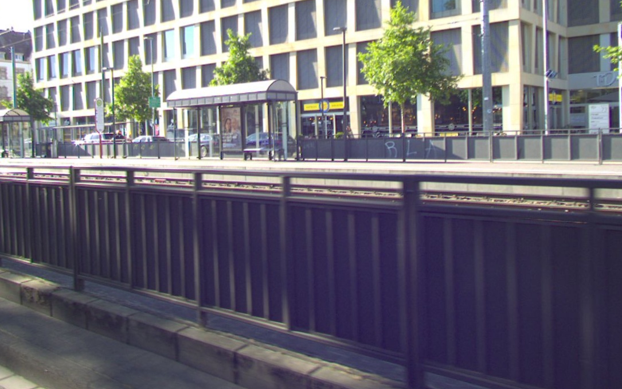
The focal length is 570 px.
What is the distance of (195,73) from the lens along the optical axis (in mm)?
50316

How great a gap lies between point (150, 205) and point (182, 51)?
45.7m

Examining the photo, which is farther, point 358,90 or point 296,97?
point 358,90

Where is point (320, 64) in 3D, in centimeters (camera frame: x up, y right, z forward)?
(940, 68, 4224)

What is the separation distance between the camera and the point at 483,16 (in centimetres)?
3500

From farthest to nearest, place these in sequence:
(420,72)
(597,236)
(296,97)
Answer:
(420,72) → (296,97) → (597,236)

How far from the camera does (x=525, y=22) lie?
35.2m

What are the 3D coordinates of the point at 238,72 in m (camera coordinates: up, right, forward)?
(7.87, -4.84, 37.23)

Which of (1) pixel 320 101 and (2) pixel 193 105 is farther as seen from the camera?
(1) pixel 320 101

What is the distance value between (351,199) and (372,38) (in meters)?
29.0

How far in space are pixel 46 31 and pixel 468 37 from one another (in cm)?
5203

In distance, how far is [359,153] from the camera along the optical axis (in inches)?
799

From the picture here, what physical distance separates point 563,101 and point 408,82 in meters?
18.7

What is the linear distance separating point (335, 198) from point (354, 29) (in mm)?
29843

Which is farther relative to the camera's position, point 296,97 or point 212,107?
point 212,107

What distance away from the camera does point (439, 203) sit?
38.0 feet

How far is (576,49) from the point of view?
42.5 meters

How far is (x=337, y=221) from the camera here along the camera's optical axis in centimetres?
680

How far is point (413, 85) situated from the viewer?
30219 millimetres

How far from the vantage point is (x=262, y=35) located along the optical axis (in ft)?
148

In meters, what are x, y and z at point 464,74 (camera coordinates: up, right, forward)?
(7.26, 9.52, 36.17)

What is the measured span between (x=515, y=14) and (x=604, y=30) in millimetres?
11089

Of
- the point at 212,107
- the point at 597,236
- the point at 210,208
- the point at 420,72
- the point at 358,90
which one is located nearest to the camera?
the point at 597,236
